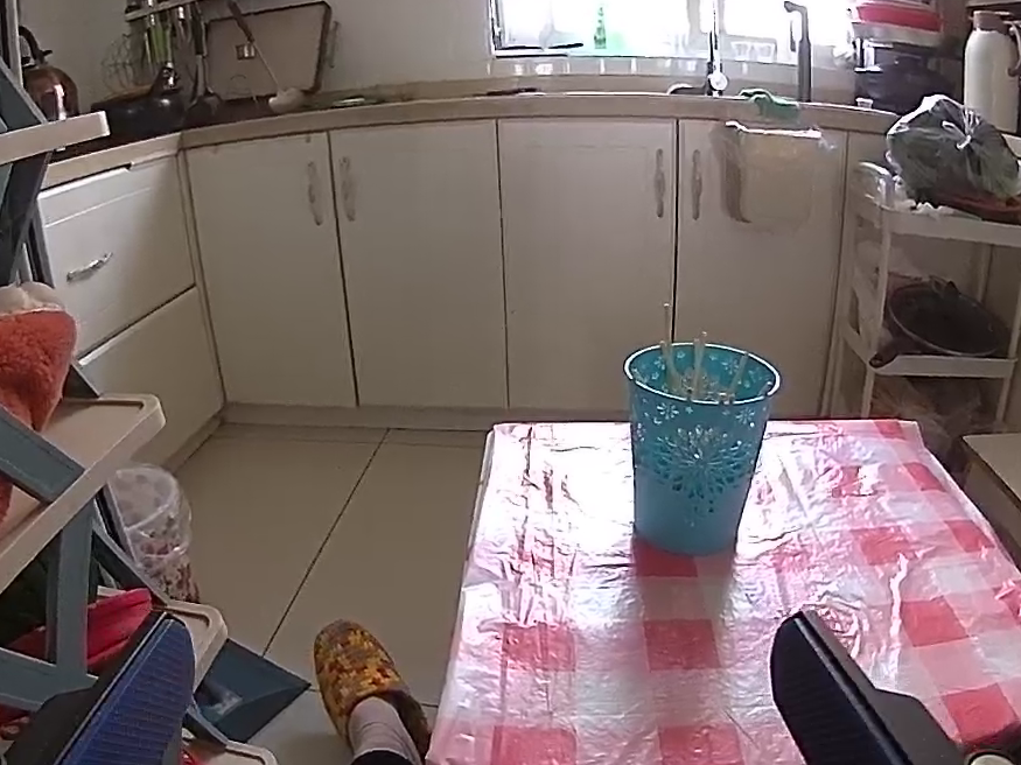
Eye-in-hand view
> I need the width of the basket at (693, 450). A rough figure will do.
0.11 m
> Work out how long the basket at (693, 450) is. A rough figure will do.
0.19 m
> What's the camera depth reading for the white rack at (881, 213)? A rough figure will do.
1.13 m
